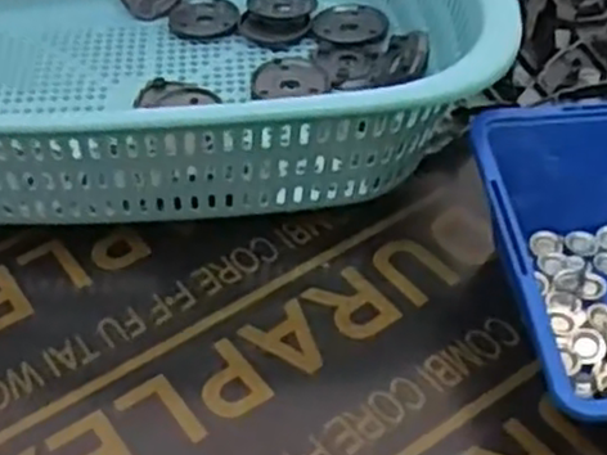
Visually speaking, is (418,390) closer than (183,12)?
Yes

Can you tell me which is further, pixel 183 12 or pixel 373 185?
pixel 183 12

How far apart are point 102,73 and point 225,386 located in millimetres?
225

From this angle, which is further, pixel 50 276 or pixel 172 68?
pixel 172 68

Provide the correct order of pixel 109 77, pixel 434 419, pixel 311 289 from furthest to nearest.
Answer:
pixel 109 77, pixel 311 289, pixel 434 419

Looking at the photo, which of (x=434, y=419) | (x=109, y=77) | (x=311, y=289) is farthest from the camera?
(x=109, y=77)

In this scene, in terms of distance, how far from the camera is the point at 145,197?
388 millimetres

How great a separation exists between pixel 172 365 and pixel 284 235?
90 mm

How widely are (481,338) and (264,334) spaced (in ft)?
0.301

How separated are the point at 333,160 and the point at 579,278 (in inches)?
4.73

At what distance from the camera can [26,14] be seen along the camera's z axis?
0.522m

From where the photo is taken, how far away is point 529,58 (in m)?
0.488

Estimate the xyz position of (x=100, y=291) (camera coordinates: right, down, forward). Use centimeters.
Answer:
(-9.3, 2.9, 39.4)

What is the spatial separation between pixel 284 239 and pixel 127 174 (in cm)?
8.6

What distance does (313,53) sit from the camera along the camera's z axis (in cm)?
50.4

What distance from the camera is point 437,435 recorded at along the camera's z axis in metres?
0.349

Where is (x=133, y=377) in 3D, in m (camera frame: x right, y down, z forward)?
(-0.072, 0.063, 0.361)

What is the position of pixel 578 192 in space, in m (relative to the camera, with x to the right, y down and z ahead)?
(0.132, -0.017, 0.443)

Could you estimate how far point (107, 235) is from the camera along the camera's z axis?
0.414 metres

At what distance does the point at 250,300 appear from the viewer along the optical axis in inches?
15.45

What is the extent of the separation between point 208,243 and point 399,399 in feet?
0.384

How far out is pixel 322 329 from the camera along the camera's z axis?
15.10 inches

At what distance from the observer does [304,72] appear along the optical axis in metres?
0.484
